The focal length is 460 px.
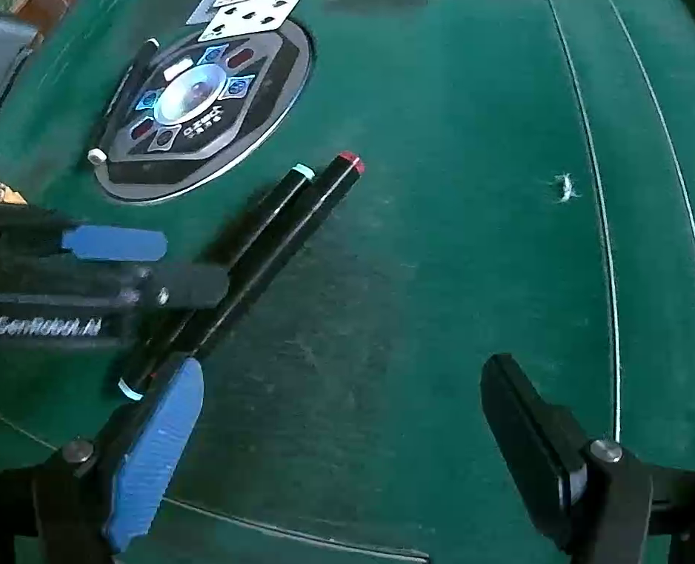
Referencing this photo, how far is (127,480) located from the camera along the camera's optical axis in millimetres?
72

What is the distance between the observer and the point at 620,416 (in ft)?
0.481

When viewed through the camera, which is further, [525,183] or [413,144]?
[413,144]

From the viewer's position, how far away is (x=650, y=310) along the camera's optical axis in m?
0.158

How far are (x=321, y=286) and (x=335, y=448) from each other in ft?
0.241

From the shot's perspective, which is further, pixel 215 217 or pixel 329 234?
pixel 215 217

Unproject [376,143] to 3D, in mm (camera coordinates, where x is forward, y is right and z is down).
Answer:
(235, 15, -74)

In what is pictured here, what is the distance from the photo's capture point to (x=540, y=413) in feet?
0.282

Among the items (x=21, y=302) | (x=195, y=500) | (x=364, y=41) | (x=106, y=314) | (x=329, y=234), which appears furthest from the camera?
(x=364, y=41)

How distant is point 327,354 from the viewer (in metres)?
0.195

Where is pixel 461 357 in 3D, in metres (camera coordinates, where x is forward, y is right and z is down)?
(0.177, 0.045, 0.031)

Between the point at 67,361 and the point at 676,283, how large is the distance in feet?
1.054

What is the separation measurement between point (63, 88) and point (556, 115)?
1.610 ft

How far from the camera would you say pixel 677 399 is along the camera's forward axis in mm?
140

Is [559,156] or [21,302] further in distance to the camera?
[559,156]

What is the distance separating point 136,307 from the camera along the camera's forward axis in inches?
5.32

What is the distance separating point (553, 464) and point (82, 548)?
80 mm

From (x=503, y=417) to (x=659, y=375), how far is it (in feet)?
0.329

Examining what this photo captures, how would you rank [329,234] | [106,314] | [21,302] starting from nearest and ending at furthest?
[21,302] → [106,314] → [329,234]

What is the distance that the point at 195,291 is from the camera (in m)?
0.182

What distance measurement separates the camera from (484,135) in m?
0.217

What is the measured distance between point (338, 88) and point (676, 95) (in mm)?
204

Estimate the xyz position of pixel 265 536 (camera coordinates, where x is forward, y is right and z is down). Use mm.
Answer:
(168, -33, 108)
